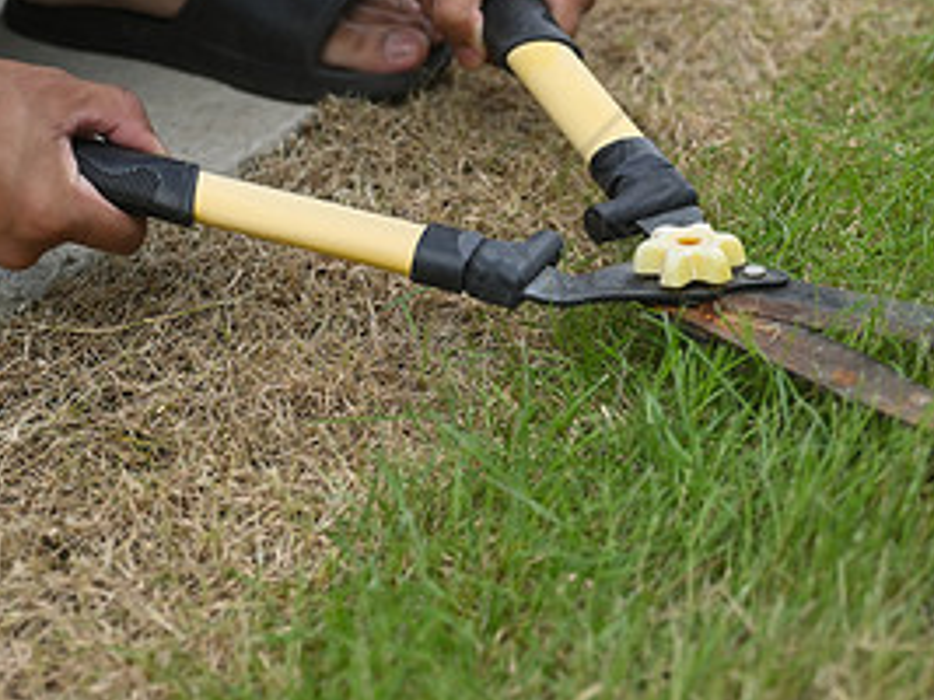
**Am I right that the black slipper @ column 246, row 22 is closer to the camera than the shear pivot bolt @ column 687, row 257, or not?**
No.

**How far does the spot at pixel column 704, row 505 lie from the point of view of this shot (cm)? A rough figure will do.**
106

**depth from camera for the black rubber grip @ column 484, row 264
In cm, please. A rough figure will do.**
114

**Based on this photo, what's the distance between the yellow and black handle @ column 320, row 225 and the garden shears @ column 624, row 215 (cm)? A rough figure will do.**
13

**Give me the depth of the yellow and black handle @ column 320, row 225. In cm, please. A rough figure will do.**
116

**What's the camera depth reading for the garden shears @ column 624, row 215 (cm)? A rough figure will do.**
119

